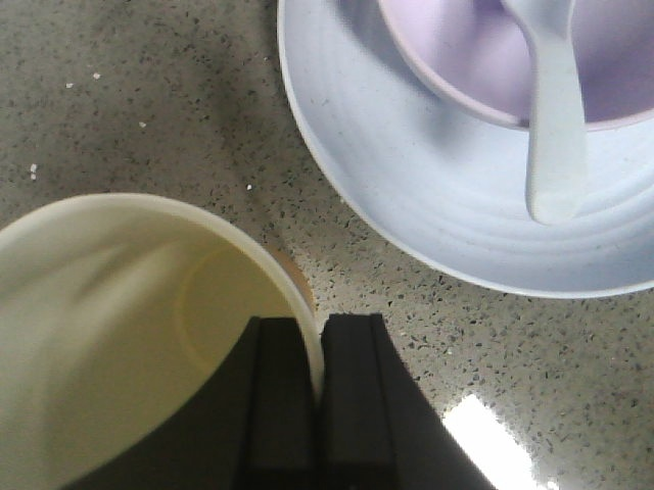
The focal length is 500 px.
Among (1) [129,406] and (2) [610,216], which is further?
(2) [610,216]

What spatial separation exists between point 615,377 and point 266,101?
0.659 ft

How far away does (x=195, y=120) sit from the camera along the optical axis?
0.798 feet

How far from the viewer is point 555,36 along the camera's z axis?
6.87 inches

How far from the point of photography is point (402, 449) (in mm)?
73

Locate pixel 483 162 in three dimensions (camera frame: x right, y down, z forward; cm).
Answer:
(7.5, -2.9, 22.5)

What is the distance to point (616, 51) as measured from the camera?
0.195 meters

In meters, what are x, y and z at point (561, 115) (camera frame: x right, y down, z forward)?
(0.077, -0.035, 0.159)

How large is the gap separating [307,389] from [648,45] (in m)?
0.184

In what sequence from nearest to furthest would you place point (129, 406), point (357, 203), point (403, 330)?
point (129, 406)
point (357, 203)
point (403, 330)

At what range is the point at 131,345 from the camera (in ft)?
0.546

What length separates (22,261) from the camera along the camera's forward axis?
0.113 m

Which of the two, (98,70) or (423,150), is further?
(98,70)

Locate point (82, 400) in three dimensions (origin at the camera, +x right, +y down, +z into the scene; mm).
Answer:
(-65, 49, 143)

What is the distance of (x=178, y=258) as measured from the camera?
17.6 cm

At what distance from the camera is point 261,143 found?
240 mm

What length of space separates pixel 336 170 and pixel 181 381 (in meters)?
0.102

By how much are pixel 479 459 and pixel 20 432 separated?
0.183m

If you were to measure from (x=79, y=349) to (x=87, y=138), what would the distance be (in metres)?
0.133

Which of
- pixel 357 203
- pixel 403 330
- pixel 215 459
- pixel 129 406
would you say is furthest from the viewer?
pixel 403 330

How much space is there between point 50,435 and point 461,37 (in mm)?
212

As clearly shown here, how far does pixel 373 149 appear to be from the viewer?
0.225 m
